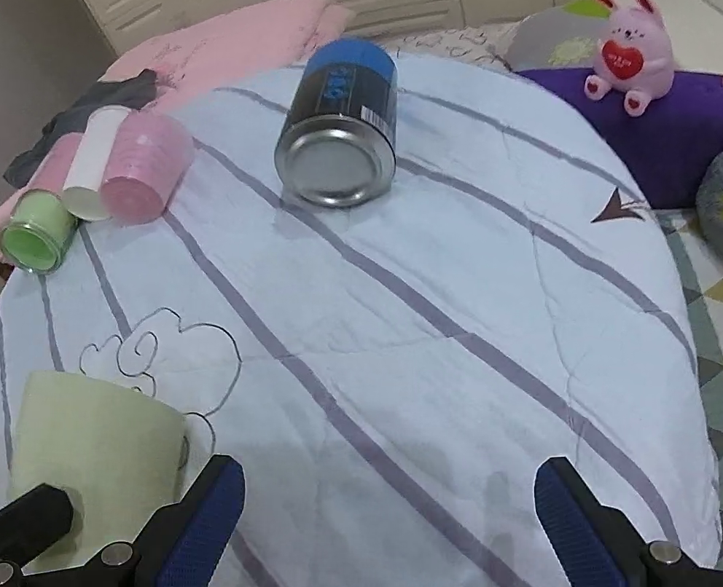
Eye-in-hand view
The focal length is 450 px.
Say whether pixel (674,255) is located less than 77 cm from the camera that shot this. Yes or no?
yes
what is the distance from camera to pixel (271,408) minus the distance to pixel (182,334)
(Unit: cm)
-4.4 cm
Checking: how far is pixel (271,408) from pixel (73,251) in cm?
27.4 cm
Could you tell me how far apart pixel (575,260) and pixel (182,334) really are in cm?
20.5 cm
